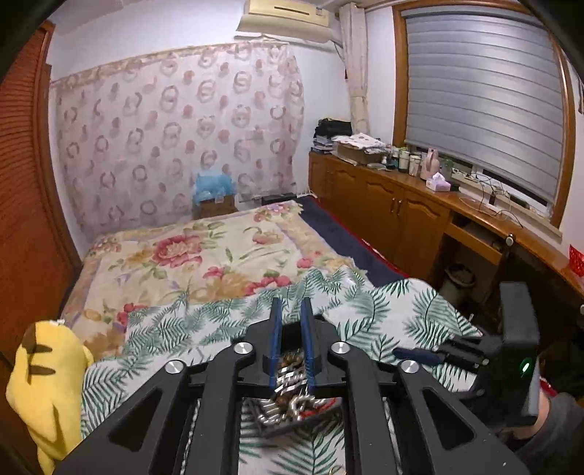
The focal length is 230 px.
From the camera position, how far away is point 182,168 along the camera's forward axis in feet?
5.51

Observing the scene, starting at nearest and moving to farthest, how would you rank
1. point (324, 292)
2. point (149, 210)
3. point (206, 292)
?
point (324, 292) → point (206, 292) → point (149, 210)

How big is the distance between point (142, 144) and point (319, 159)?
161.3 cm

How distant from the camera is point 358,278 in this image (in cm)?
85.0

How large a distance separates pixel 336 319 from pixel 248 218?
103.9 cm

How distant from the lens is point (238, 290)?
31.04 inches

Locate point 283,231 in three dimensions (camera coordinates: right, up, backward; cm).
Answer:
(-4.4, 8.9, -118.2)

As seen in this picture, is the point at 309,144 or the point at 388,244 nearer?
the point at 388,244

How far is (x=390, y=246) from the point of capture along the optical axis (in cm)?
152.5

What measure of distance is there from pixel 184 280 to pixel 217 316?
0.26 meters

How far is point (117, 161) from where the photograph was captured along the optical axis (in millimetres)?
1339

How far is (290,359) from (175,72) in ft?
6.75

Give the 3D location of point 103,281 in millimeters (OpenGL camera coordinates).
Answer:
(-826, -145, -723)

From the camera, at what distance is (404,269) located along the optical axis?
143.9 centimetres

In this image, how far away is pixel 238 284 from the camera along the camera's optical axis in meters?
0.82

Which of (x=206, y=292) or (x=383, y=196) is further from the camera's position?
(x=383, y=196)

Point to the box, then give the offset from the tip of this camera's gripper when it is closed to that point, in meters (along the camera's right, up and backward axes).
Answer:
(292, 402), offset (0.001, -0.139, -0.081)

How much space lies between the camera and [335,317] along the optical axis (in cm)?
34.9
